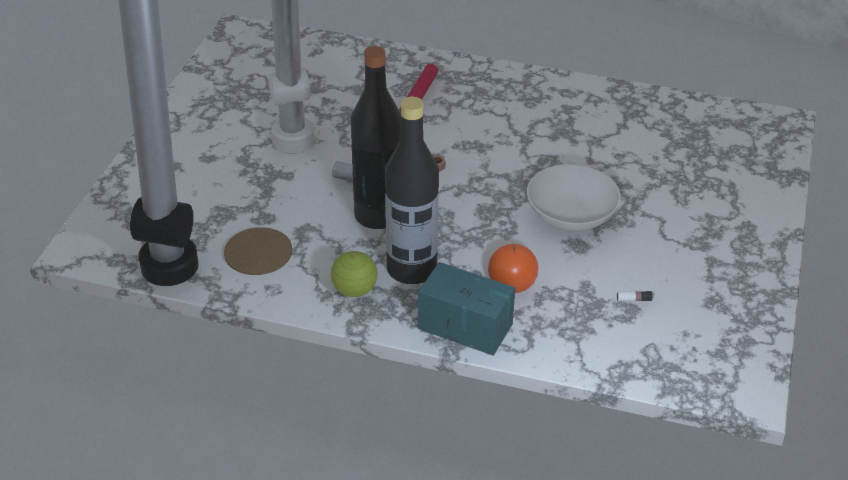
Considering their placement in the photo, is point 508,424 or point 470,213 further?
point 508,424

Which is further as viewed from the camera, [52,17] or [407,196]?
[52,17]

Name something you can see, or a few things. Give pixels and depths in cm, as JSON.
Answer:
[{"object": "bottle", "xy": [373, 141], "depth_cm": 184.1}, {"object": "bowl", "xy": [573, 197], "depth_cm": 200.9}]

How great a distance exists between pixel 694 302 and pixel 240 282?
667 millimetres

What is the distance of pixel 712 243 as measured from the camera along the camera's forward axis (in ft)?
6.354

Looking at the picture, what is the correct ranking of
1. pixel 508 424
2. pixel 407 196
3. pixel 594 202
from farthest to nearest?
pixel 508 424
pixel 594 202
pixel 407 196

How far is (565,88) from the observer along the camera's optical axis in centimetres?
223.9

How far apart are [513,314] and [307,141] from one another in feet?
1.676

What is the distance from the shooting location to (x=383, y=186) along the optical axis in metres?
1.900

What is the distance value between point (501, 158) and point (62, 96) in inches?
83.90

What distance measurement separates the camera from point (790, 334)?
179.4 centimetres

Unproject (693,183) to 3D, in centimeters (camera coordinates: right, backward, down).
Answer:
(43.7, -204.4, -9.2)

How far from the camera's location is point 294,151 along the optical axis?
2085 mm

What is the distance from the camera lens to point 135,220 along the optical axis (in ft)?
5.901

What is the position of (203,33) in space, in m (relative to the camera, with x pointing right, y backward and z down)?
(-0.712, -4.073, -0.667)

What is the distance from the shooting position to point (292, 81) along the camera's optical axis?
200.7cm

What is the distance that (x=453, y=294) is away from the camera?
1743 mm

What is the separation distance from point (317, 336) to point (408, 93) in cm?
59.3
